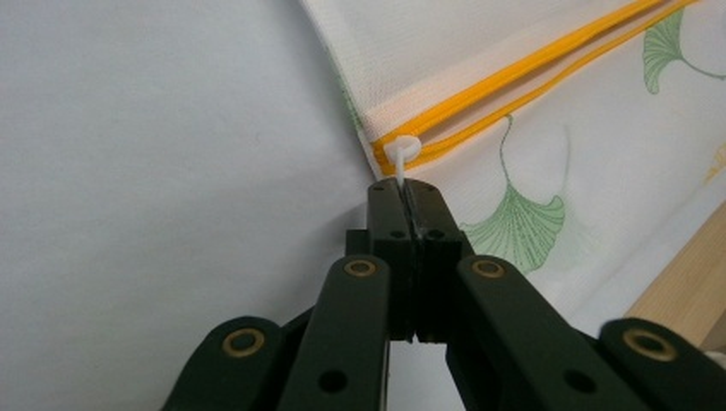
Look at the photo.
Looking through the camera, the point at (617, 67) is about 188 mm away.
Of the point at (273, 312) and the point at (574, 89), the camera is farther from the point at (574, 89).
The point at (696, 182) sits 214 mm from the camera.
The distance between the lens and the point at (634, 245) is 193 mm.
Relative to the camera, the point at (564, 137) sits at a depth of 174 mm.
The range from the camera to the point at (475, 271) is 71 mm.
